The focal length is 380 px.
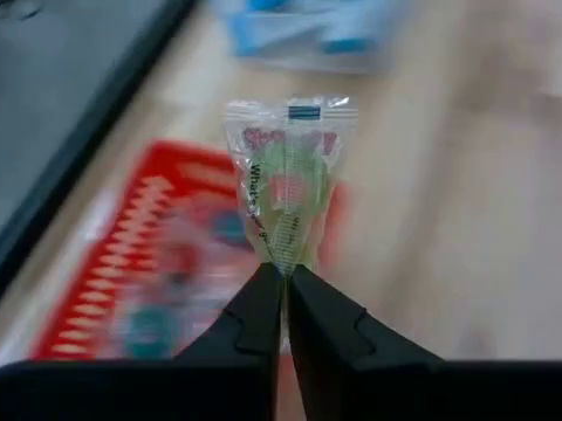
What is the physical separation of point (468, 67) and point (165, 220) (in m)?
0.21

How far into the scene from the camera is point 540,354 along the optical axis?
0.18 meters

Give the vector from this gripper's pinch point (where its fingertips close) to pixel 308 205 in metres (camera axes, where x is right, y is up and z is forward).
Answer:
(0.007, 0.022, 0.002)

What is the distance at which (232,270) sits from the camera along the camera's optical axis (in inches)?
7.27

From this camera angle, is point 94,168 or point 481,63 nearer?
point 481,63

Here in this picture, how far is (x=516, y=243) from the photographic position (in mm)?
201

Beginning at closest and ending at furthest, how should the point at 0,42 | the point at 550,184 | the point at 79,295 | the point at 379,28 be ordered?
the point at 79,295 → the point at 550,184 → the point at 379,28 → the point at 0,42

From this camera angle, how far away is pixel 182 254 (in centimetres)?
19.7

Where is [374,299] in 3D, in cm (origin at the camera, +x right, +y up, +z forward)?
(4.8, -4.7, 20.3)

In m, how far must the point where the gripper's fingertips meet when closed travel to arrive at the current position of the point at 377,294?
0.11

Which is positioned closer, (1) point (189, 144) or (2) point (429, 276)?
(2) point (429, 276)

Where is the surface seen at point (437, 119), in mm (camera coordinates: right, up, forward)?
(94, 55, 239)

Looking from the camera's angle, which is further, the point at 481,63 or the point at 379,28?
the point at 379,28

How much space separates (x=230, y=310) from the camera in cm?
7.4

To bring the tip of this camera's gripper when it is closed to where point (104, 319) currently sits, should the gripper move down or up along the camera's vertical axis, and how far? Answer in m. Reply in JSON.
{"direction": "down", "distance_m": 0.034}

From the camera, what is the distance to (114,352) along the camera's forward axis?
0.549ft

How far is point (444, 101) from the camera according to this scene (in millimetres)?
243

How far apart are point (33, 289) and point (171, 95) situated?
175 millimetres

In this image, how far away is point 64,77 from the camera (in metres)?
1.45

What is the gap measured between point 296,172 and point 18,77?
1875 mm

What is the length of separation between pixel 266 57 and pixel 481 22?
0.479ft

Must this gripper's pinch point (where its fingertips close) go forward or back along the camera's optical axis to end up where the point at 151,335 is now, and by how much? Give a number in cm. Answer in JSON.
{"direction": "forward", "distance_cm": 6.1}

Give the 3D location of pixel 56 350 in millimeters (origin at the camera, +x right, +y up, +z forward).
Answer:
(-110, -69, 175)

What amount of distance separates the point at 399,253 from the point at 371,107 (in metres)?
0.10

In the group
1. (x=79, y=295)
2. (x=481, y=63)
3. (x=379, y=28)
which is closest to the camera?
(x=79, y=295)

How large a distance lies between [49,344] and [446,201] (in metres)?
0.22

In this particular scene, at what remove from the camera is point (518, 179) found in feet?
0.70
